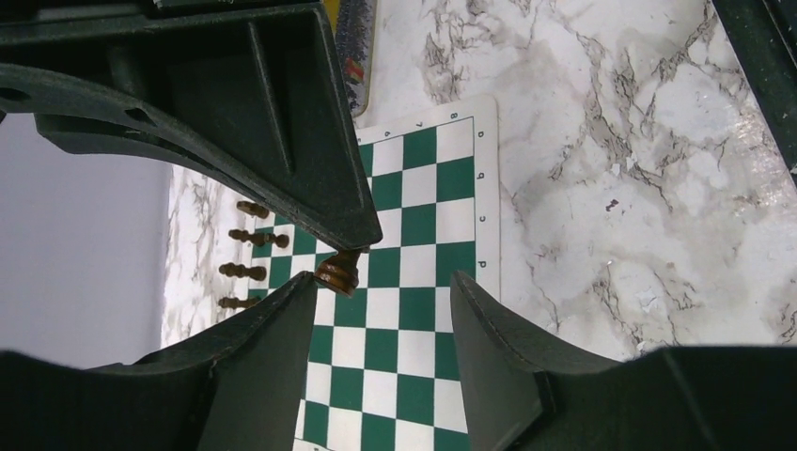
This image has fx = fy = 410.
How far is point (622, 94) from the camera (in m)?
0.293
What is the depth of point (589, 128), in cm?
30.1
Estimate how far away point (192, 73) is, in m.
0.131
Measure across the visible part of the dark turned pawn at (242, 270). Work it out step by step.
Physical size ≈ 5.6 cm
Edge pixels: (219, 268), (266, 274)
Apparent size = √((266 - 219)² + (274 - 268)²) = 47 px
